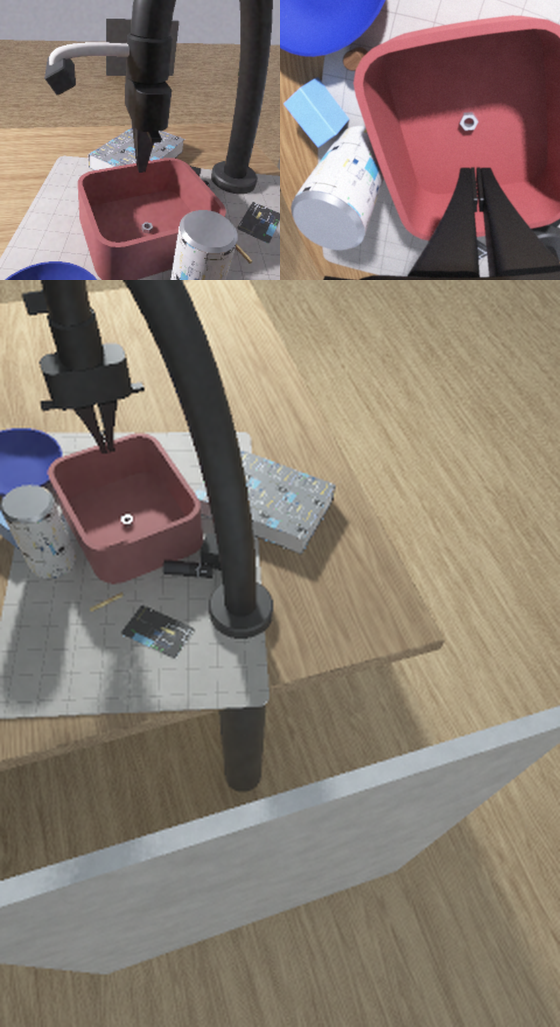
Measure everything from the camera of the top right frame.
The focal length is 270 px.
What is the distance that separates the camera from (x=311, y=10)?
23.9 centimetres

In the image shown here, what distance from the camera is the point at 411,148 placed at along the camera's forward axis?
0.30 m

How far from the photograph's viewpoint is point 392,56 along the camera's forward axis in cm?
25.5

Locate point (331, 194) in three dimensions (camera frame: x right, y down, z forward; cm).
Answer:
(-6.6, 3.9, 19.3)

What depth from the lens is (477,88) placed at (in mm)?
260

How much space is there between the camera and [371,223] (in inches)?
14.42

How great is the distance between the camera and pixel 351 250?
40.2cm

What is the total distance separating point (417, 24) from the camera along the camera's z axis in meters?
0.24

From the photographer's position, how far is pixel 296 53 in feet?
0.76

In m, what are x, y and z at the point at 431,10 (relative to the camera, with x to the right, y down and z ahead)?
(0.008, -0.120, 0.233)

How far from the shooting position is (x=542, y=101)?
10.10 inches

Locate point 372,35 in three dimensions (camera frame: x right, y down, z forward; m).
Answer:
(-0.048, -0.101, 0.250)
